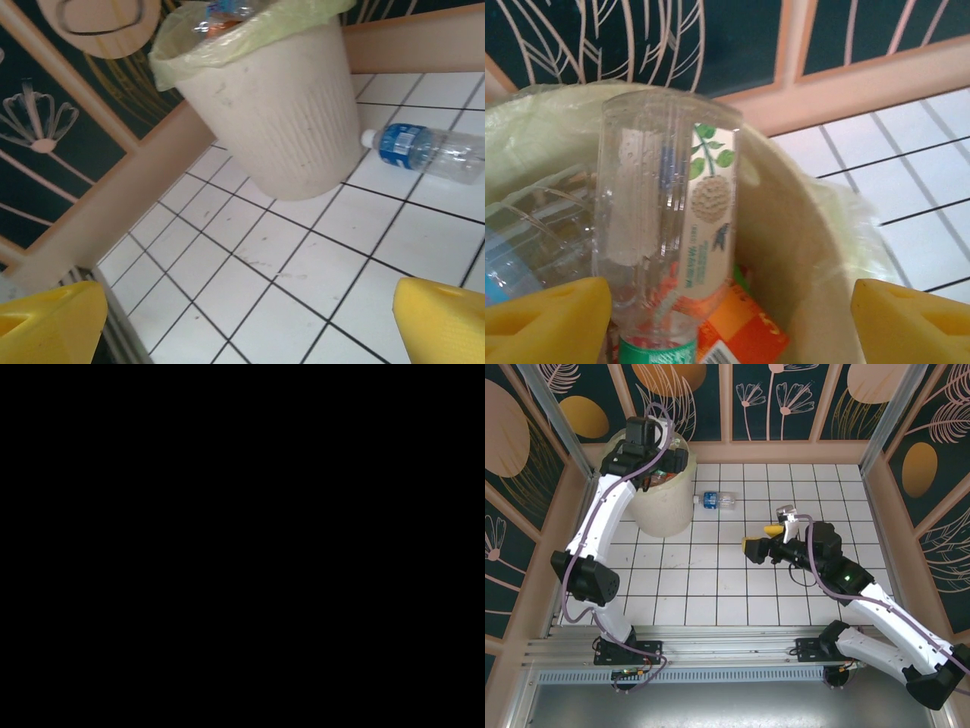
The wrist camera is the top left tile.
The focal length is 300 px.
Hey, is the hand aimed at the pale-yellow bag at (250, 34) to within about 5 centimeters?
no
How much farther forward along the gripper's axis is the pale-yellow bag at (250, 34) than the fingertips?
Something like 0.279 meters.
